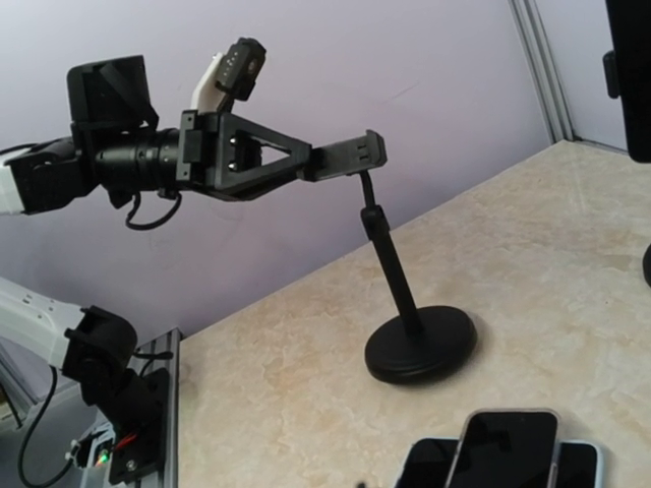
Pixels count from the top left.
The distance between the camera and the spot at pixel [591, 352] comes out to 0.41 meters.
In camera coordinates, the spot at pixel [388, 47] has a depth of 0.75 meters.
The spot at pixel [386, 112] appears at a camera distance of 0.79 meters.
